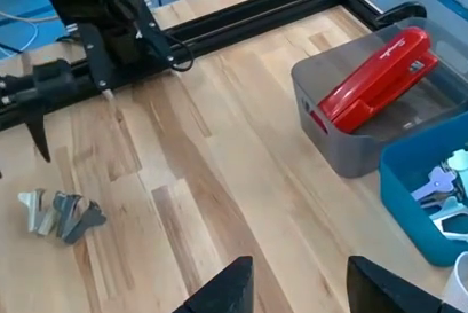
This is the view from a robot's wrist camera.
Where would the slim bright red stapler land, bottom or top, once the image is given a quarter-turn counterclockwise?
top
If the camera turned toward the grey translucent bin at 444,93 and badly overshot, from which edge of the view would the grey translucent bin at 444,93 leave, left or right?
left
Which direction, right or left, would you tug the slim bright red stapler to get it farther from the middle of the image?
right
